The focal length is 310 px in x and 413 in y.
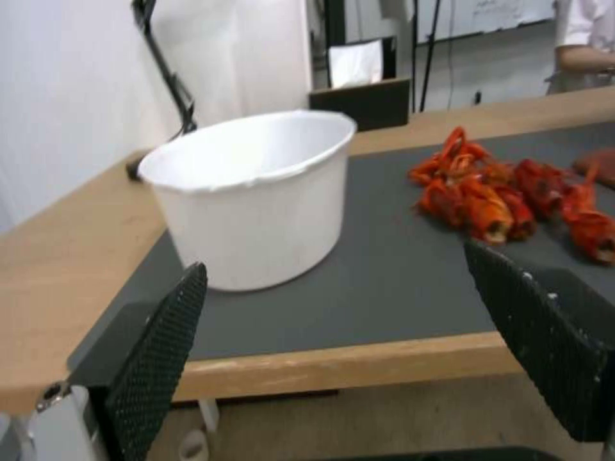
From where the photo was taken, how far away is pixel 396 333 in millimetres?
248

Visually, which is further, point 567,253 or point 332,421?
point 332,421

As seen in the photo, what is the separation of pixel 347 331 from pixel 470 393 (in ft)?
3.57

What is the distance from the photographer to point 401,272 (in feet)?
0.97

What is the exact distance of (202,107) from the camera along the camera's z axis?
0.83m

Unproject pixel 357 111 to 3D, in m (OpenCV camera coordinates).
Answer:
(0.118, -0.212, 0.736)

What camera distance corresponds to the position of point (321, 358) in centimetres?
24.2

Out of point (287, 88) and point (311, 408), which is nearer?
point (287, 88)

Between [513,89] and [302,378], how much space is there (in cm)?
337.4

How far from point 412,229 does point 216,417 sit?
38.52 inches

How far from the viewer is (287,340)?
0.26 m

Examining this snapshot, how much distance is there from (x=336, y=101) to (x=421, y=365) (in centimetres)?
57.8

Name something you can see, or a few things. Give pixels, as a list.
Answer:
- round white container [253,193]

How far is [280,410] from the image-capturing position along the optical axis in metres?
1.09

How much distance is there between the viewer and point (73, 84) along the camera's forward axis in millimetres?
798

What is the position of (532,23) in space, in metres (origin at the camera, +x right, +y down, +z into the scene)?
(1.897, -1.322, 2.610)

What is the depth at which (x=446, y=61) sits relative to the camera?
8.968ft
